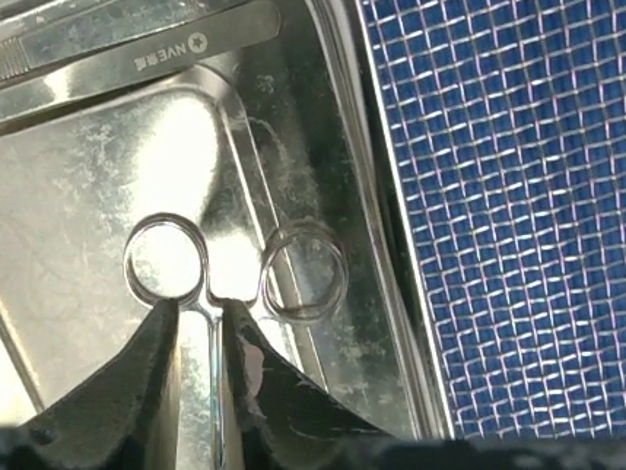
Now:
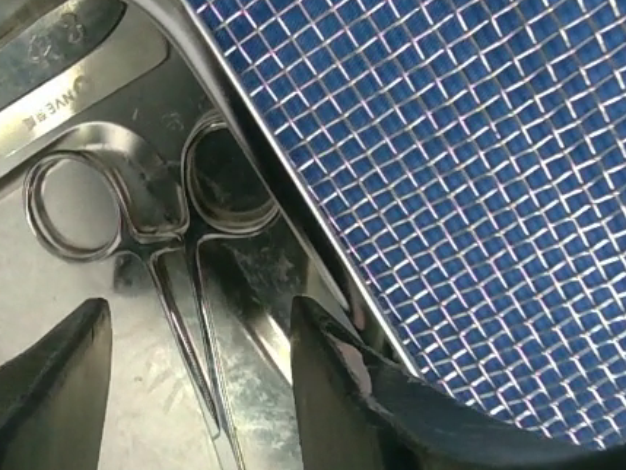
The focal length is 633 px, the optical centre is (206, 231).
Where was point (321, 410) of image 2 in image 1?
on the gripper
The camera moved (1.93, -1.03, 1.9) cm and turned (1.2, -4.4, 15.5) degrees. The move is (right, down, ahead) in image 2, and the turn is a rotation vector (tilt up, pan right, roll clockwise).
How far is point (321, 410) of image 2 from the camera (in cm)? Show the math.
Match in image 1: it moves with the camera, so can't triangulate
Depth ≈ 10.5 cm
